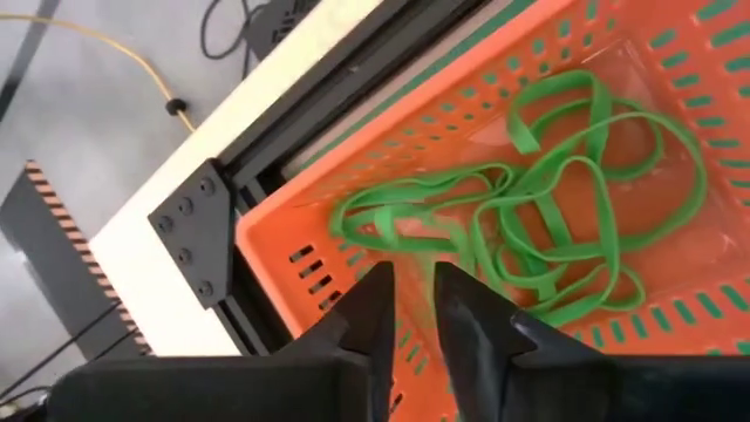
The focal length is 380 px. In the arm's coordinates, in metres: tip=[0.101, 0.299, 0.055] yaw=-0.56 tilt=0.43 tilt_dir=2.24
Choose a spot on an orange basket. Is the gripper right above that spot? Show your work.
Orange basket: at (656, 307)
Going straight down, the gripper lands at: (454, 235)
Gap right in the image ≈ 0.075 m
Gap up in the image ≈ -0.019 m
Image right, in the arm's axes = (cos(yaw), sin(yaw)) = (cos(-0.56), sin(-0.56)) = (0.847, -0.531)
Image up, in the arm's axes = (-sin(yaw), cos(yaw)) = (0.531, 0.847)
Move = gap right * image right + gap up * image up = 0.075 * (0.847, -0.531) + (-0.019) * (0.531, 0.847) = (0.053, -0.056) m
New position = tip + move = (0.101, 0.299) + (0.053, -0.056) = (0.154, 0.243) m
Length of the move = sqrt(0.053^2 + (-0.056)^2) = 0.077 m
Lined up (within 0.02 m)? 0.077 >= 0.02, so no
